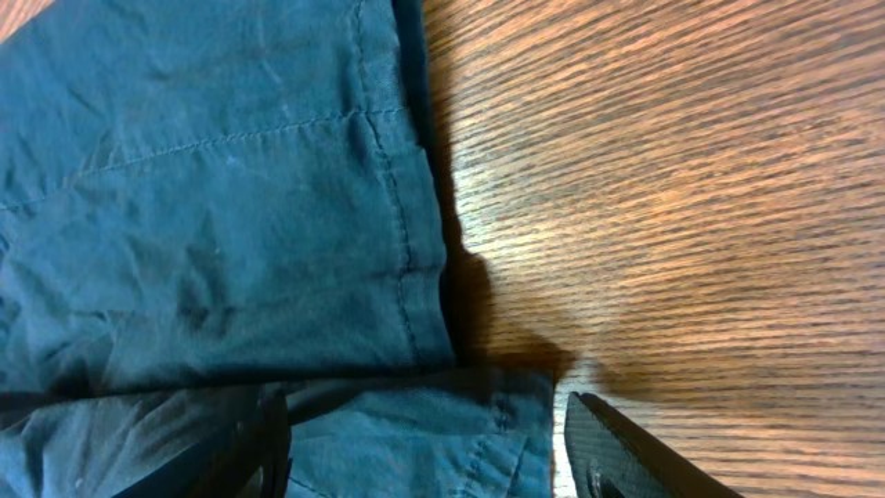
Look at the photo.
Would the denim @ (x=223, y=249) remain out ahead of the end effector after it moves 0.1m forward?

No.

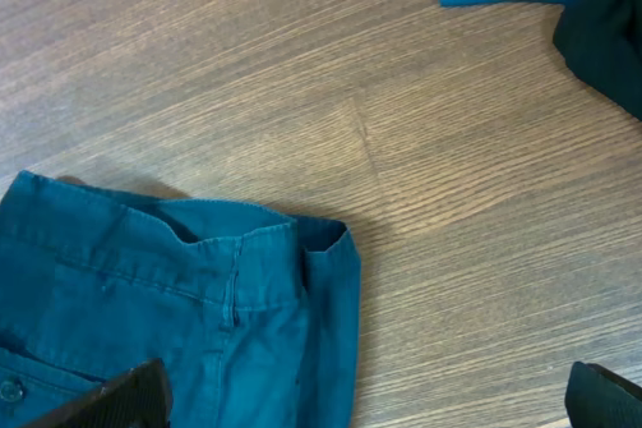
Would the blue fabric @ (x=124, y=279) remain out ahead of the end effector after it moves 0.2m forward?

No.

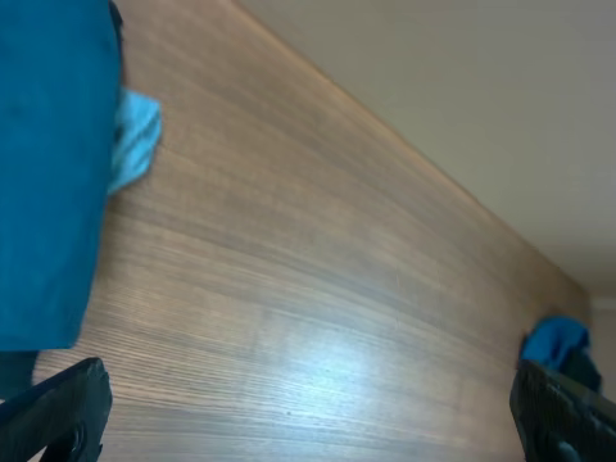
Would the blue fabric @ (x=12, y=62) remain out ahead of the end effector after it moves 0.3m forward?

No.

